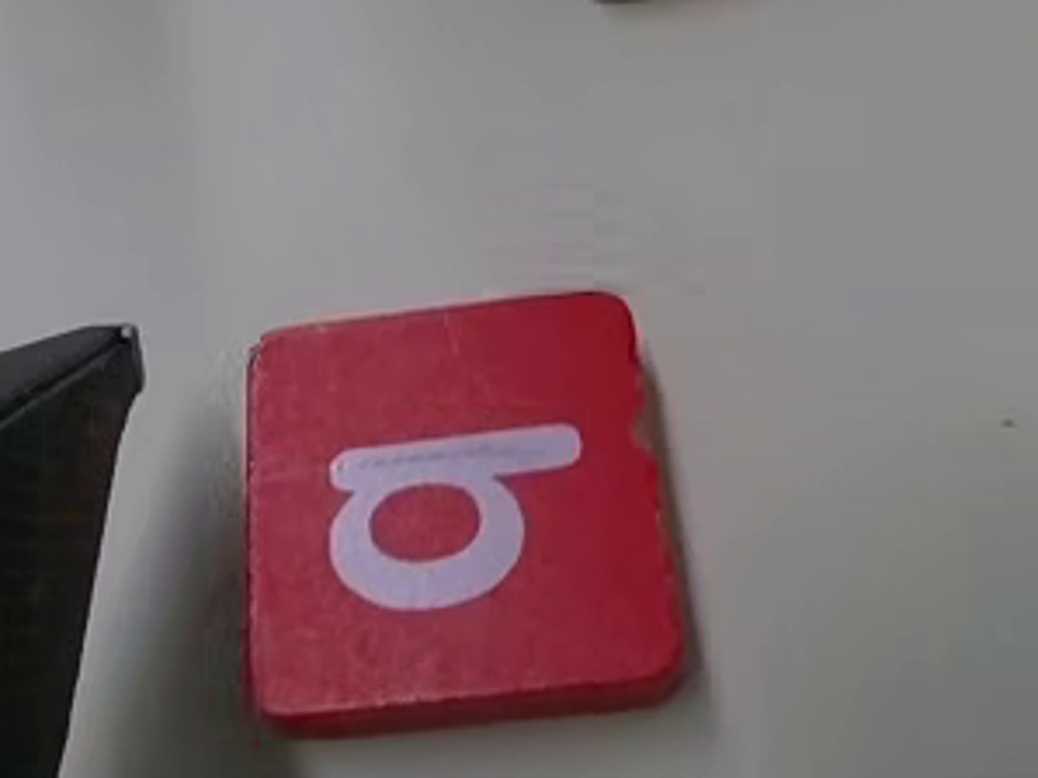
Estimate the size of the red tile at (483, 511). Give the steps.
Actual size ≈ 3.0 cm
Endpoints: (247, 535), (662, 494)
Apparent size = √((662 − 247)² + (535 − 494)²) = 417 px
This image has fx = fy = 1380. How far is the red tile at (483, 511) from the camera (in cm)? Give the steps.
Depth = focal length × actual size ÷ apparent size = 1380 × 3.0 ÷ 417 = 9.9 cm
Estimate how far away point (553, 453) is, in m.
0.10
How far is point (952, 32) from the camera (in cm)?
13.5
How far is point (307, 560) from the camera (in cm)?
10.0
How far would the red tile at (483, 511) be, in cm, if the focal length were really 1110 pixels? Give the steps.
Depth = focal length × actual size ÷ apparent size = 1110 × 3.0 ÷ 417 = 8.0 cm
